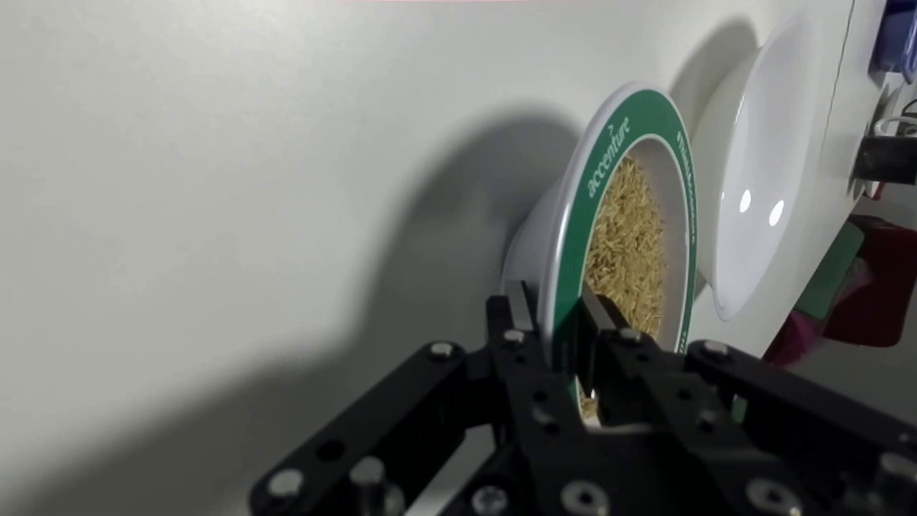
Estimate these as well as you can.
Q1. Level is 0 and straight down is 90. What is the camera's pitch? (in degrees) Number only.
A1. 42

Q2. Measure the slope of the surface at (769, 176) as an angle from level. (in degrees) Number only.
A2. 43

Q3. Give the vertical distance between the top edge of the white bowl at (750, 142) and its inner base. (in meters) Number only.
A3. 0.03

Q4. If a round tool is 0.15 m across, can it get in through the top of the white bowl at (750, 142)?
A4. Yes.

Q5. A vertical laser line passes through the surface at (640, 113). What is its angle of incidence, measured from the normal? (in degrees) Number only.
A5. 5

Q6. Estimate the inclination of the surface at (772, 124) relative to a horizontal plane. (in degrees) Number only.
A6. 42

